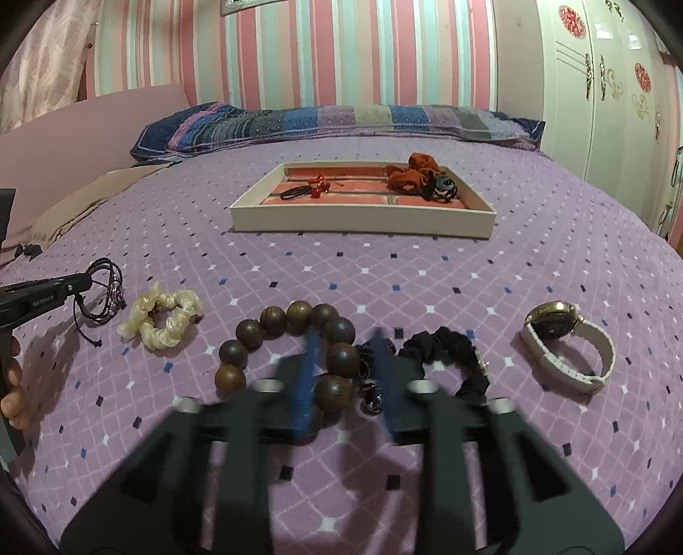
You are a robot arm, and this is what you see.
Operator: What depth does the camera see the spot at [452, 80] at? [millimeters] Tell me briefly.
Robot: The range from the camera to the spot at [452, 80] is 1309 millimeters.
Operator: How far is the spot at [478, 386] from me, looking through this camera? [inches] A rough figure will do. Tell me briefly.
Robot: In camera coordinates, the spot at [478, 386] has a depth of 5 inches.
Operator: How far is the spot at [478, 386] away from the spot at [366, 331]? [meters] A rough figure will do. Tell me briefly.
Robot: The spot at [478, 386] and the spot at [366, 331] sit about 0.09 meters from each other.
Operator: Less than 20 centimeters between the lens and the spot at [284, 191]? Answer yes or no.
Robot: No.
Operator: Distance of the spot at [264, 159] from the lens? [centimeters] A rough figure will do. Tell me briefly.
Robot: The distance between the lens and the spot at [264, 159] is 73 centimeters.
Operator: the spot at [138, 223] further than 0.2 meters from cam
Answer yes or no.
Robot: Yes.
